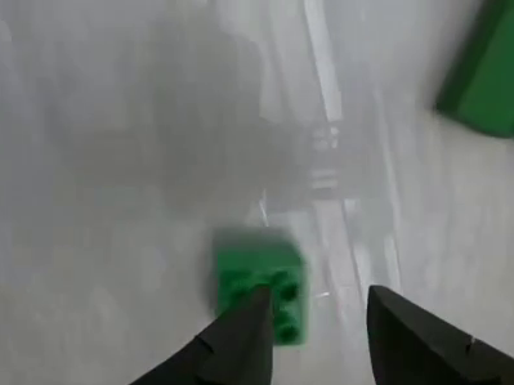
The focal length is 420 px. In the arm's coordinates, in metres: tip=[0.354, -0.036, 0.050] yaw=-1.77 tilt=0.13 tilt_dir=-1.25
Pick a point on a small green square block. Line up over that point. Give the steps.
Small green square block: pixel (262, 260)
Going straight down, the gripper lands at: (298, 254)
Offset right in the image: about -0.012 m
Offset up in the image: about -0.001 m
Image right, in the arm's axes = (cos(yaw), sin(yaw)) = (cos(-1.77), sin(-1.77)) = (-0.198, -0.980)
Image up, in the arm's axes = (-sin(yaw), cos(yaw)) = (0.980, -0.198)
Move = offset right * image right + offset up * image up = -0.012 * (-0.198, -0.980) + (-0.001) * (0.980, -0.198) = (0.001, 0.012) m
New position = tip + move = (0.354, -0.036) + (0.001, 0.012) = (0.355, -0.024) m
Length of the move = sqrt(0.001^2 + 0.012^2) = 0.012 m
Already lined up (within 0.02 m)? 0.012 < 0.02, so yes
